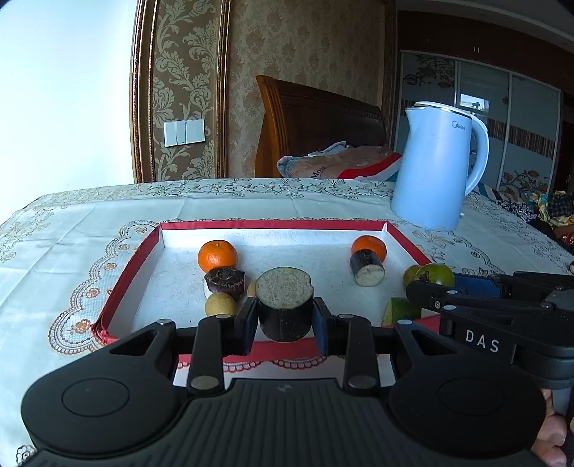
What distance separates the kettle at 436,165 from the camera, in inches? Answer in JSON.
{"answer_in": 16.2}
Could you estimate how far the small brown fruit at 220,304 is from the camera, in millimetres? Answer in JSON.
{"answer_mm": 214}
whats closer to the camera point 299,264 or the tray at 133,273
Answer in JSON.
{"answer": "tray at 133,273"}
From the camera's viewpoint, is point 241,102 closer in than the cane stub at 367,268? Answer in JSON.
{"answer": false}
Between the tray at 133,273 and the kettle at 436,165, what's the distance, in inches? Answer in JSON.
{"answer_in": 19.1}
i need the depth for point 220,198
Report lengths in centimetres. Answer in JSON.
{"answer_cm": 50.0}
